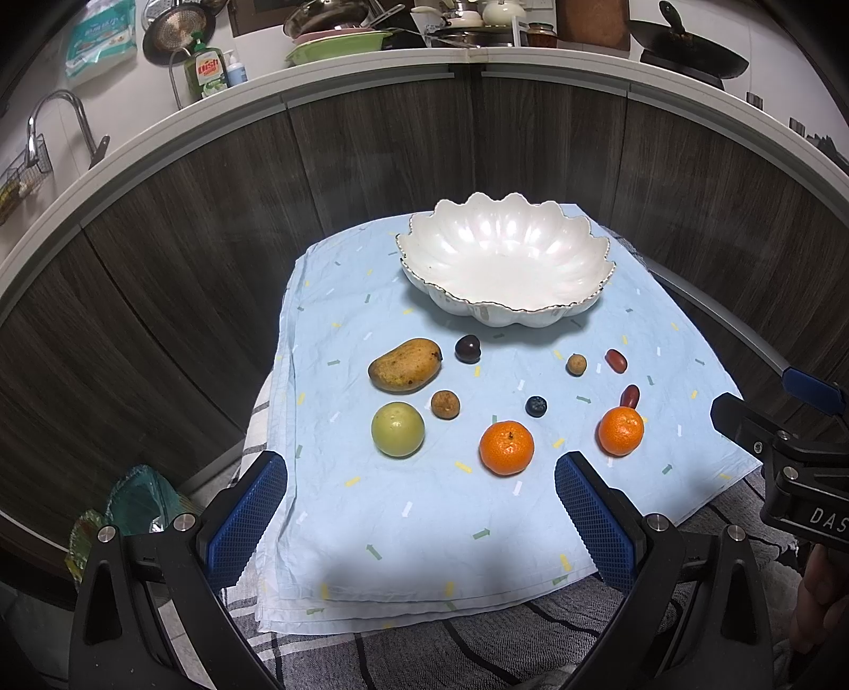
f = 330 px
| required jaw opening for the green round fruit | 5 centimeters. |
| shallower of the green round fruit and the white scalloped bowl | The green round fruit. |
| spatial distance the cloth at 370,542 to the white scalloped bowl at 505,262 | 40 centimeters. |
